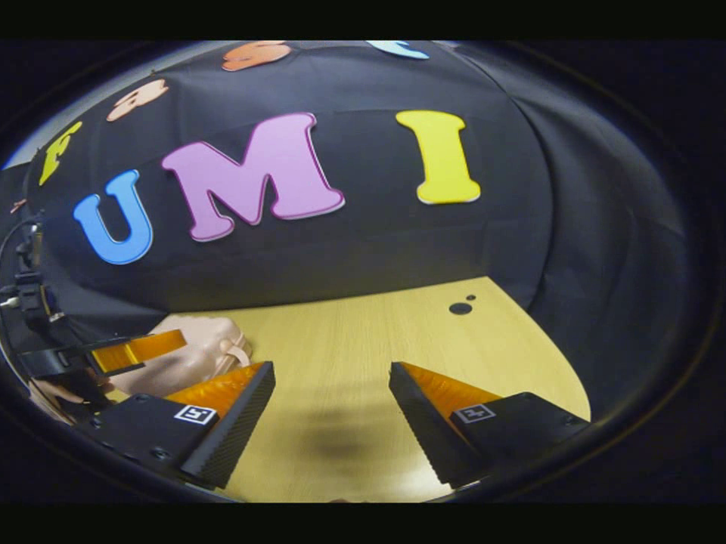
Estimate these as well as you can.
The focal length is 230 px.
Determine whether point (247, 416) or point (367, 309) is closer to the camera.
Point (247, 416).
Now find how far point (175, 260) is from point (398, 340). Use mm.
Approximately 605mm.
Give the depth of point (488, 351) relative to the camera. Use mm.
Approximately 361mm.
